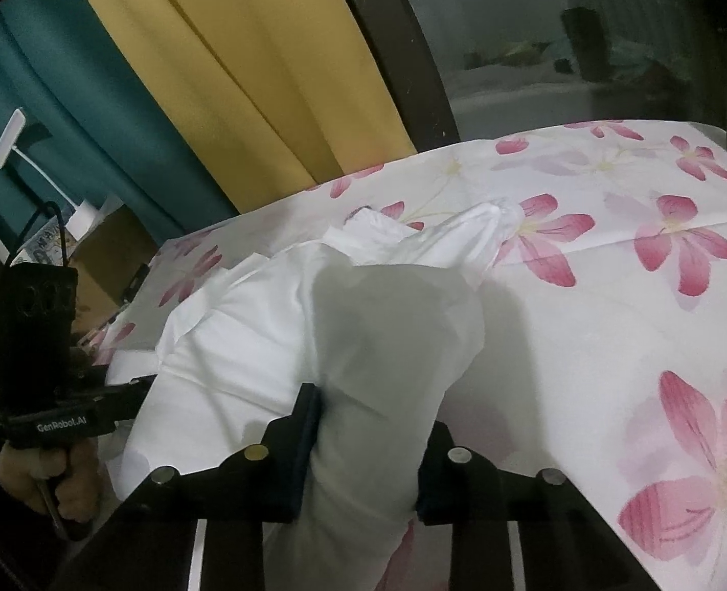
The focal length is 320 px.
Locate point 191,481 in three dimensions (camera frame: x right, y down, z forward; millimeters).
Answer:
(-45, 48, 63)

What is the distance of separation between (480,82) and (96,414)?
60.2 centimetres

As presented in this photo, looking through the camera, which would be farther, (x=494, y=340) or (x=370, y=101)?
(x=370, y=101)

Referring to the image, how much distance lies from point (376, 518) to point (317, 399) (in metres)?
0.047

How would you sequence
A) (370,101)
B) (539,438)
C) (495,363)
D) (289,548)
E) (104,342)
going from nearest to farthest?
(289,548) < (539,438) < (495,363) < (370,101) < (104,342)

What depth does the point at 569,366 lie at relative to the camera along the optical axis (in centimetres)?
11.2

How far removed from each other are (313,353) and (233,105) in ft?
1.007

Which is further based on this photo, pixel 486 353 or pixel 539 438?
pixel 486 353

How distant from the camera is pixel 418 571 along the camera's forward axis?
0.261 feet

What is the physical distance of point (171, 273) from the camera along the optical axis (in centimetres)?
39.5

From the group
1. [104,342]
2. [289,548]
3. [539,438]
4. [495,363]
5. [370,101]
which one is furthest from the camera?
[104,342]

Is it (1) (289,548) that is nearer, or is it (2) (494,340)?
(1) (289,548)

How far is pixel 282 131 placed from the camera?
1.059 ft

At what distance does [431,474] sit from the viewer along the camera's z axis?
72 millimetres

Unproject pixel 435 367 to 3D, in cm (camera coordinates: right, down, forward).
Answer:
(2.3, 2.3, 9.7)

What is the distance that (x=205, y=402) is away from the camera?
122 millimetres

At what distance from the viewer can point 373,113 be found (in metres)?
0.297

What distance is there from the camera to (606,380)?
0.324ft

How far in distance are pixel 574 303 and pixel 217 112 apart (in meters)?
0.379

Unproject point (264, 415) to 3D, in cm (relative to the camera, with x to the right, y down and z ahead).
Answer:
(-4.2, 5.1, 12.1)

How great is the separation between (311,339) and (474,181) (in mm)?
209

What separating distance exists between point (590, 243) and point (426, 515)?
173mm

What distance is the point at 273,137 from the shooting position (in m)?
0.319
